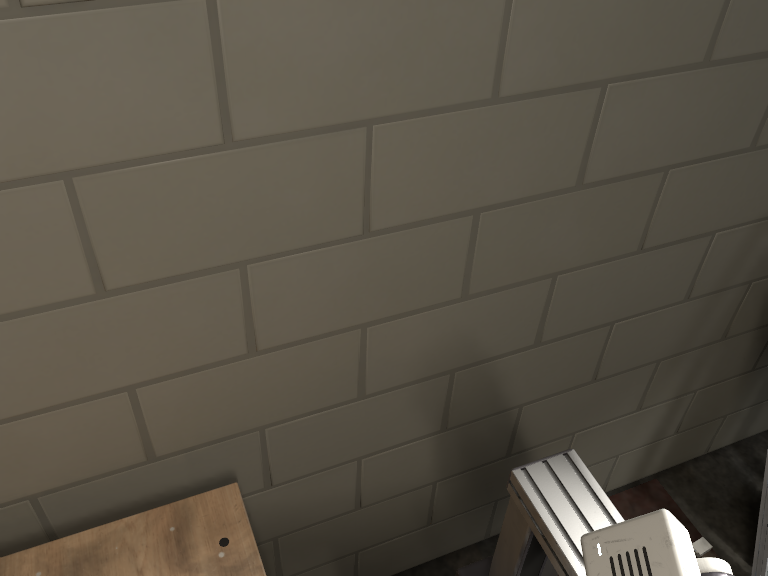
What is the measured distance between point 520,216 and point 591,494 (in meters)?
0.581

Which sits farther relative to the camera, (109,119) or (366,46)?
(366,46)

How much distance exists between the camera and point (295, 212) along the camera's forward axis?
46.82 inches

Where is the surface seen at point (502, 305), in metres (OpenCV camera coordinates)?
(0.258, 0.038, 1.572)

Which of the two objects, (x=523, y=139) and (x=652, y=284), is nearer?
(x=523, y=139)

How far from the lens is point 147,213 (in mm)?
1082

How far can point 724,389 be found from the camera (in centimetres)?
231.3

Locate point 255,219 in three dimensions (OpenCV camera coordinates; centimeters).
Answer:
(-20.8, -11.1, 116.7)

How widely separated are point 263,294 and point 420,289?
326 millimetres

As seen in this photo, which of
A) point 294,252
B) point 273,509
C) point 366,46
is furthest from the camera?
point 273,509

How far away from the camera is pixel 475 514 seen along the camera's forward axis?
217.8 centimetres

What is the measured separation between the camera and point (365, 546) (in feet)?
6.668

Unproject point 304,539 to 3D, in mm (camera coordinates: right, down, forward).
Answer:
(-207, 653, 1876)

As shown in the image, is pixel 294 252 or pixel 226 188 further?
pixel 294 252

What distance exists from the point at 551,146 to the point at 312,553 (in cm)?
125.4

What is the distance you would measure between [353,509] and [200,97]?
4.024 ft

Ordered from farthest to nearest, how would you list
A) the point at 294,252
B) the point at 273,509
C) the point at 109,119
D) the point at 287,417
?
the point at 273,509 → the point at 287,417 → the point at 294,252 → the point at 109,119

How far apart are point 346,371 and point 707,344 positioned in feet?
3.788

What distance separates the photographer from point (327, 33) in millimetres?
1013

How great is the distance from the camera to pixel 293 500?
5.698 feet

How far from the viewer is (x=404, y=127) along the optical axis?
1.168 meters

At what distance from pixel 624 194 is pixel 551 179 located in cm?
21.2

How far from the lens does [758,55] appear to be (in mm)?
1389
